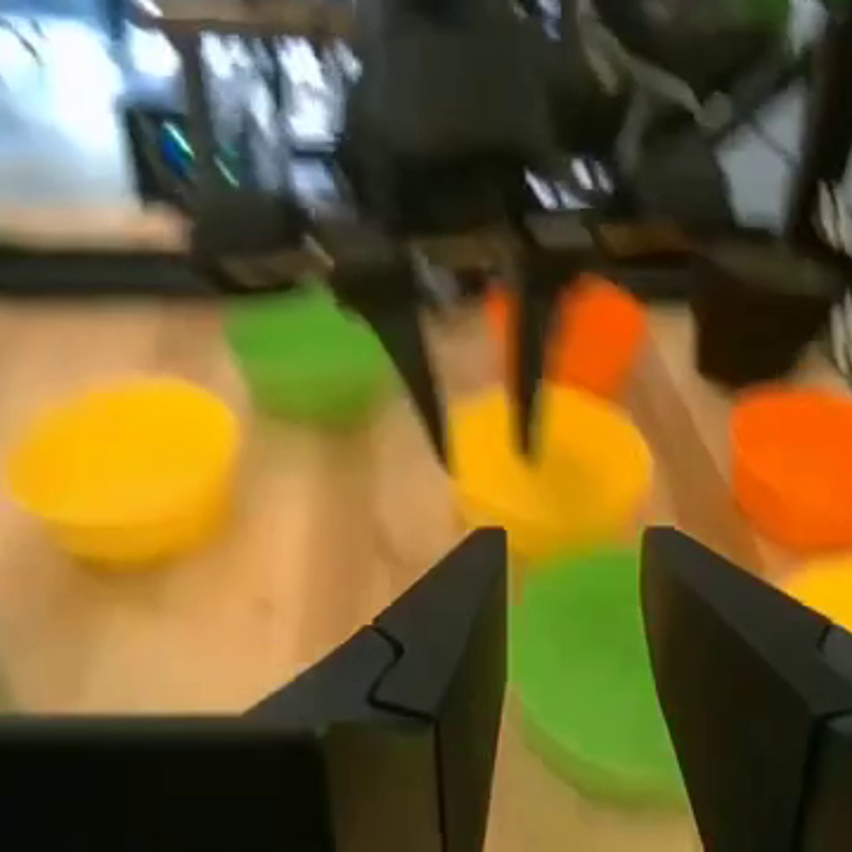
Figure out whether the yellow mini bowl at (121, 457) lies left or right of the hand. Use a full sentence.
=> The yellow mini bowl at (121, 457) lies to the gripper's left.
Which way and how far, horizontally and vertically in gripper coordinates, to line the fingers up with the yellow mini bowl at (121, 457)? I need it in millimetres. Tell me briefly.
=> You'd move 244 mm left and 114 mm down.
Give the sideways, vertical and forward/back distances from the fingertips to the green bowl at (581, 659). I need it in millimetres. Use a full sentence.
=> In the end effector's own frame, reaching the green bowl at (581, 659) takes a move of 24 mm right, 175 mm down and 217 mm forward.
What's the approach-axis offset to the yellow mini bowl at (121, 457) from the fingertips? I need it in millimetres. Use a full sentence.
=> In the pointing direction, the distance still to close between the jaws and the yellow mini bowl at (121, 457) is 328 mm.
